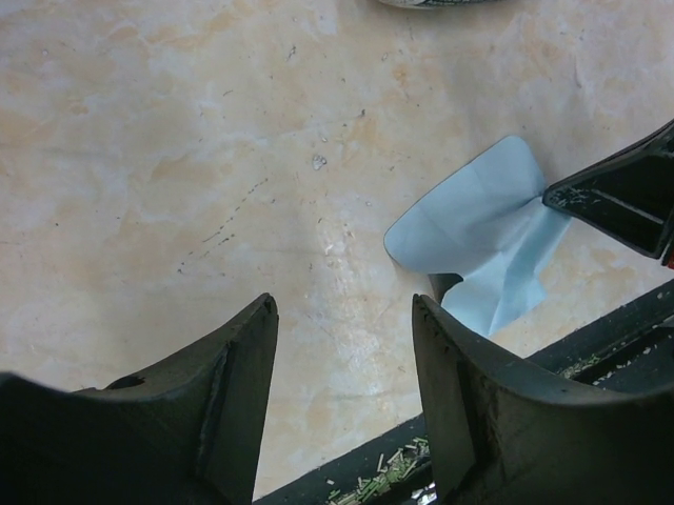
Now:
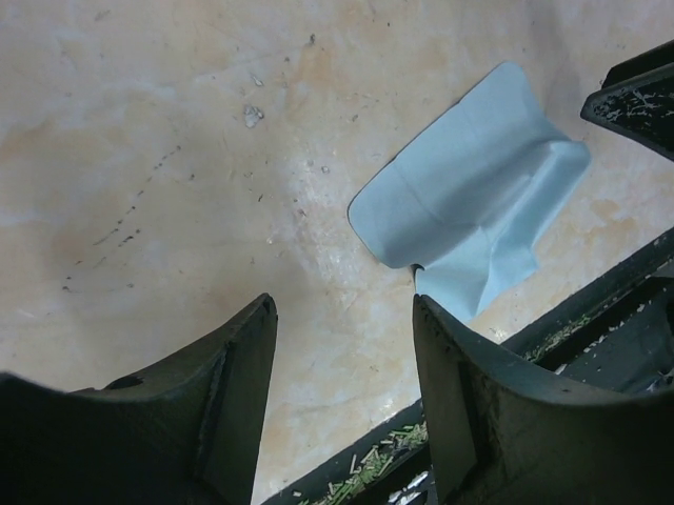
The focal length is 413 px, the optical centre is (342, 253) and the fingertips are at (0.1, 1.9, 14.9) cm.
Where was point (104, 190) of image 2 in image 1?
[214, 205]
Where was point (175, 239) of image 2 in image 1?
[257, 244]
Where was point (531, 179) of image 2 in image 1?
[531, 220]
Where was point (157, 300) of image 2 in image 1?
[240, 287]
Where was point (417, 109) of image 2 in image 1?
[439, 165]
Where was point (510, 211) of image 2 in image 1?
[518, 244]
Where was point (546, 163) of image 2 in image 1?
[542, 210]
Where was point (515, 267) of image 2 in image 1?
[523, 295]
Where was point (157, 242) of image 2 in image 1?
[244, 244]
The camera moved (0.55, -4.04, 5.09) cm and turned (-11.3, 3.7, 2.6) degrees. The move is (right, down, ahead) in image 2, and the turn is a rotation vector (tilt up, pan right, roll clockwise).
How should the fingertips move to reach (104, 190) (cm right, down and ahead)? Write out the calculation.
In image 1: (214, 205)
Lens distortion: small
Corrected for the turn = (214, 205) rotated by (11.3, -3.7, -2.6) degrees = (174, 124)
Disparity in x = 174 − 104 = 70 px
Pixels from centre = 174 − 342 = -168 px
Depth = (focal length × move right − pixels from centre × move ahead) ÷ disparity = (413 × 0.55 − (-168) × 5.09) ÷ 70 = (227.15 − (-855.12)) ÷ 70 = 1082.27 ÷ 70 = 15.5 cm
Right of the camera = (x − centre x) × depth ÷ focal length = (104 − 342) × 15.5 ÷ 413 = -8.9 cm
Down from the camera = (y − centre y) × depth ÷ focal length = (190 − 253) × 15.5 ÷ 413 = -2.4 cm
From the fingertips = (right, down, depth) − fingertips = (-8.9, -2.4, 15.5) − (0.1, 1.9, 14.9) = (-9.0, -4.3, 0.6) cm
Between the fingers? no
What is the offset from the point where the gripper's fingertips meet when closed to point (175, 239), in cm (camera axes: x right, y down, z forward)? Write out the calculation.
In image 1: (257, 244)
Lens distortion: small
Corrected for the turn = (257, 244) rotated by (11.3, -3.7, -2.6) degrees = (224, 165)
Disparity in y = 165 − 239 = -74 px
Pixels from centre = 165 − 253 = -88 px
Depth = (focal length × move down − pixels from centre × move ahead) ÷ disparity = (413 × (-4.04) − (-88) × 5.09) ÷ (-74) = (-1668.52 − (-447.92)) ÷ (-74) = -1220.6 ÷ (-74) = 16.5 cm
Right of the camera = (x − centre x) × depth ÷ focal length = (175 − 342) × 16.5 ÷ 413 = -6.7 cm
Down from the camera = (y − centre y) × depth ÷ focal length = (239 − 253) × 16.5 ÷ 413 = -0.6 cm
From the fingertips = (right, down, depth) − fingertips = (-6.7, -0.6, 16.5) − (0.1, 1.9, 14.9) = (-6.8, -2.5, 1.6) cm
Between the fingers? no
